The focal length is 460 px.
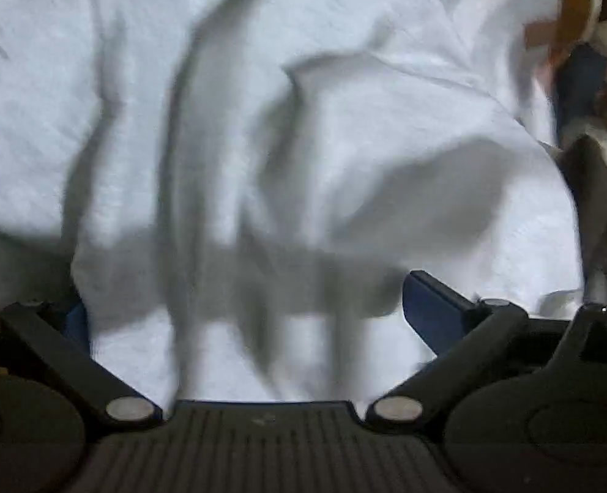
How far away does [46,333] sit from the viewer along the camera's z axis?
3.20 inches

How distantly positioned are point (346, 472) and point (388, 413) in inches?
0.56

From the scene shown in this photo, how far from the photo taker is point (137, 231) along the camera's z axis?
0.419 ft

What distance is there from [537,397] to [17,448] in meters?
0.077

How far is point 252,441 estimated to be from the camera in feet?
0.196

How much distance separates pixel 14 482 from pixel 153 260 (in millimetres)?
92

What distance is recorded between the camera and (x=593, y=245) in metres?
0.312

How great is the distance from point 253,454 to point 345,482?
0.50 inches

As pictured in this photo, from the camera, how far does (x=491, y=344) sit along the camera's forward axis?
0.281 feet

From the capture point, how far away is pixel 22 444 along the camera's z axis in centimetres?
5.0

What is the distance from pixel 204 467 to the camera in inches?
2.12

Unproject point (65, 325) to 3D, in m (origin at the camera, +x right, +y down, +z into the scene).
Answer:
(-0.055, 0.020, 0.096)

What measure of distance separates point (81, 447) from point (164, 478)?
12mm

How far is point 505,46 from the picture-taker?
13.53 inches

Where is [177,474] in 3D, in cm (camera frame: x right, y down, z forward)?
(-1.5, 3.0, 5.2)

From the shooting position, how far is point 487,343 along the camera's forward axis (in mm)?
86

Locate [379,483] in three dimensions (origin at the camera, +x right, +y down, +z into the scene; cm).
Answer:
(1.0, 3.0, 5.2)

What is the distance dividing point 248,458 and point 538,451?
0.040 metres
